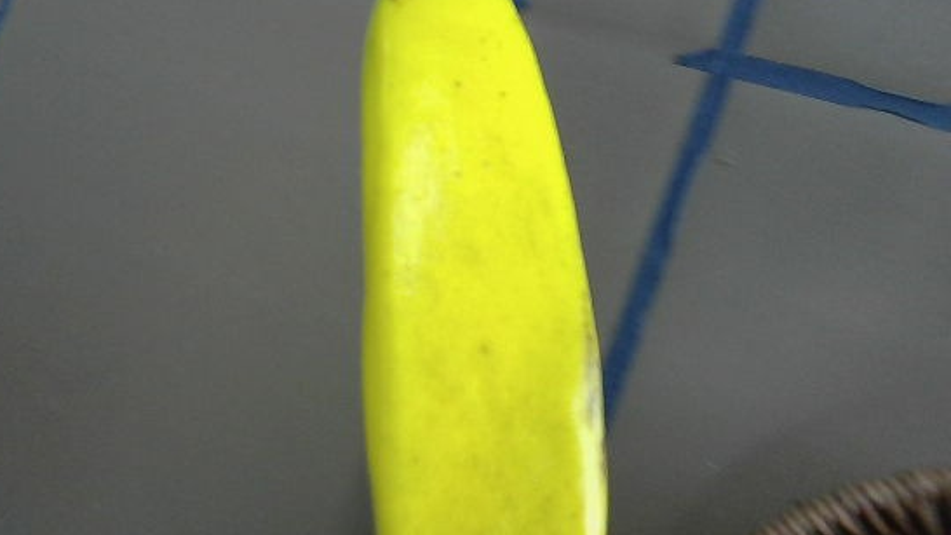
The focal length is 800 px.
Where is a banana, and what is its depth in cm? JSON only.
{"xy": [481, 347], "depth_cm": 14.4}
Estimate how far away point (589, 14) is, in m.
0.341
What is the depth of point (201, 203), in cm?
40.4
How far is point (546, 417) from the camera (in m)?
0.144
